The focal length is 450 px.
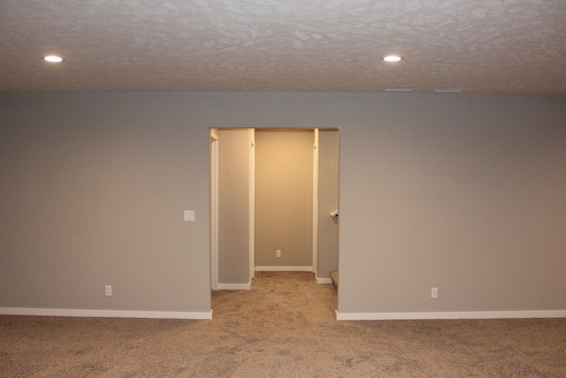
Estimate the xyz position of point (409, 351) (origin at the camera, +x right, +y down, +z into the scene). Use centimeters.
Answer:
(111, 142, 397)

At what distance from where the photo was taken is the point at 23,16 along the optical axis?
97.1 inches

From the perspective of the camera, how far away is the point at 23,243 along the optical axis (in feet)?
16.0

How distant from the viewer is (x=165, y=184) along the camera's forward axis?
481 cm

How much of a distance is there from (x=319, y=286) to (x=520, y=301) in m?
2.51

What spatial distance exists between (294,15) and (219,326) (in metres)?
3.27

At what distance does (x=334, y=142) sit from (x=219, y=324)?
3121mm

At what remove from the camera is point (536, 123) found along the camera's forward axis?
486 centimetres

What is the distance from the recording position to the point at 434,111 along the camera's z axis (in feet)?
15.8

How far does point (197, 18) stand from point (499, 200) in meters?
3.82

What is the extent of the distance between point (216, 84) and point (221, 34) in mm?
1588

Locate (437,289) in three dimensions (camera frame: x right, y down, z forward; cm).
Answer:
(165, 107, 484)

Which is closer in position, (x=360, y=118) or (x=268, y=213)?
(x=360, y=118)

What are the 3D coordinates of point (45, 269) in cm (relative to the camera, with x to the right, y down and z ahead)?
(-258, 87, 487)

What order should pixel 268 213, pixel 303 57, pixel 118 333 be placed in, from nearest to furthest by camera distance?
pixel 303 57 < pixel 118 333 < pixel 268 213

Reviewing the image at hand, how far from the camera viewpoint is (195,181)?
4791mm

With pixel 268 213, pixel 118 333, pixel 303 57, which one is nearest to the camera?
pixel 303 57

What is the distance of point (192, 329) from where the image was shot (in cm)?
450

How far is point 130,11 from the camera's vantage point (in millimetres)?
2392

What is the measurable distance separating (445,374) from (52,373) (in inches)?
120

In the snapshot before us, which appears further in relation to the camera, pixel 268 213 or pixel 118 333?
pixel 268 213

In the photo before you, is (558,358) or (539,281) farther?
(539,281)

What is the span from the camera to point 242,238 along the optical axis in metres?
6.06
